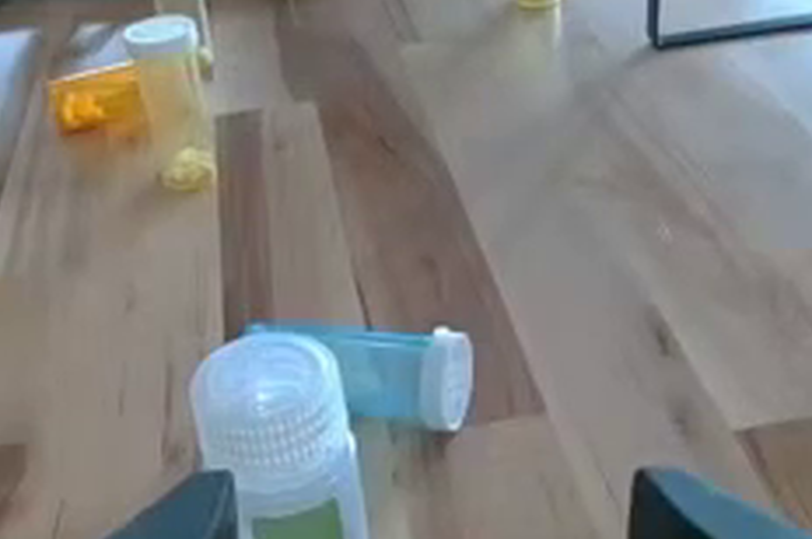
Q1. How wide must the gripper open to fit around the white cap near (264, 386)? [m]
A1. 0.029 metres

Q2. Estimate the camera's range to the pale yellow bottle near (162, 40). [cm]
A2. 40.8 centimetres

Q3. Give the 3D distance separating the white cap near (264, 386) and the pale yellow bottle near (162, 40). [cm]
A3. 21.6 centimetres

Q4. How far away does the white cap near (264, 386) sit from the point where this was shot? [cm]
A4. 23.2 centimetres

